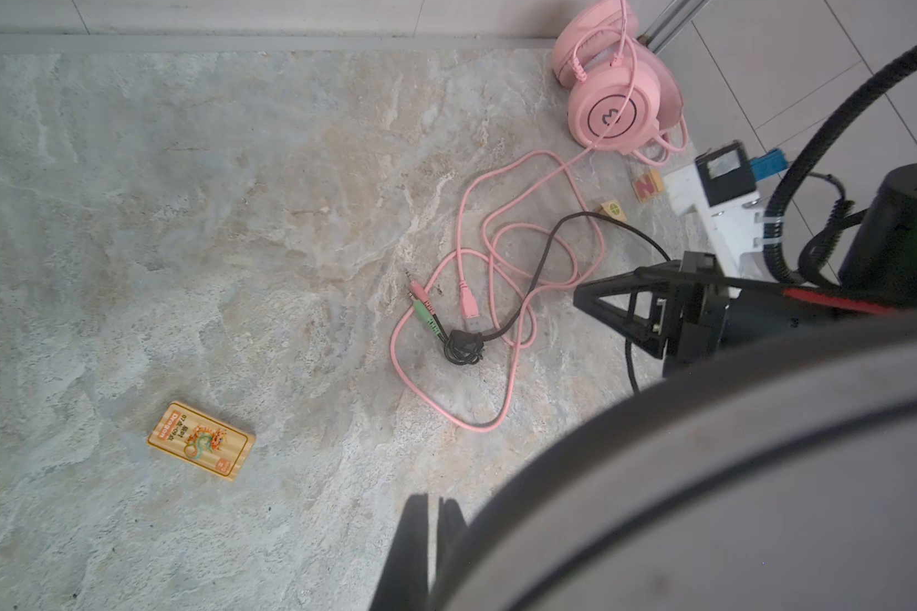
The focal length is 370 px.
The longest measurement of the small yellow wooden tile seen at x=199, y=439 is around 60 mm.
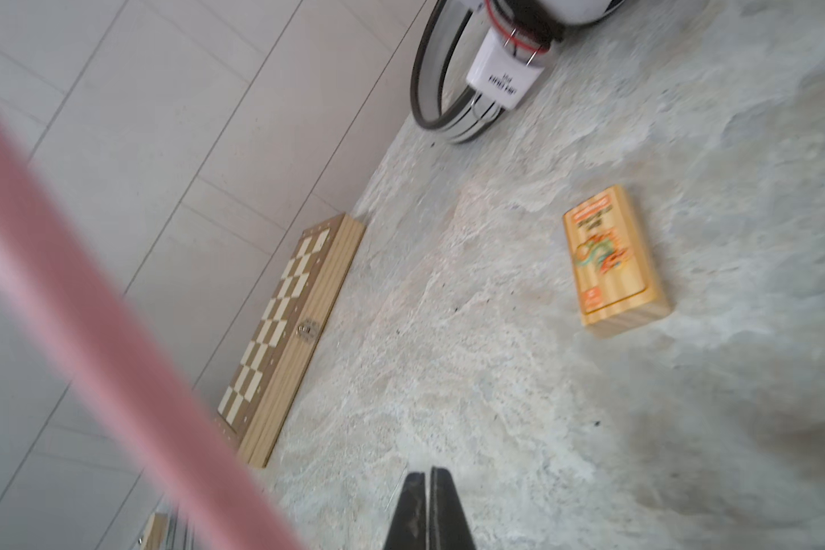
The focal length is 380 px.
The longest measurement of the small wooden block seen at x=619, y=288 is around 59 mm.
